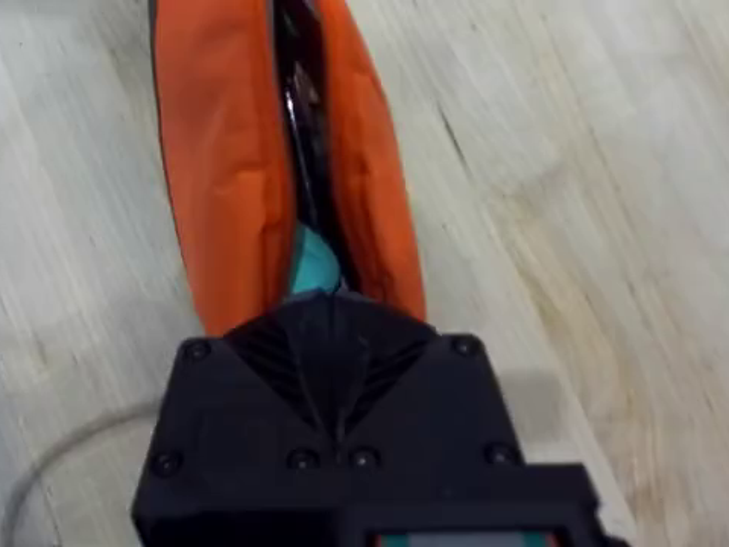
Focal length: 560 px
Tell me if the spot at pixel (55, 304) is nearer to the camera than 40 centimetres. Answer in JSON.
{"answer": true}

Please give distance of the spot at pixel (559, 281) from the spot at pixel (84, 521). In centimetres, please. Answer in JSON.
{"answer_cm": 23.5}

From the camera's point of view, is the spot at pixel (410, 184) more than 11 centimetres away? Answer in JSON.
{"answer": true}

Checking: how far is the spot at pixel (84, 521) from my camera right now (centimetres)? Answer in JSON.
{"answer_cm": 22.7}

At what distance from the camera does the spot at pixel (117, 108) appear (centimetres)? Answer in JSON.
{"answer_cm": 24.9}

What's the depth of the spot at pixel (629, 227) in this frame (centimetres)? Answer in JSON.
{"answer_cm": 27.5}

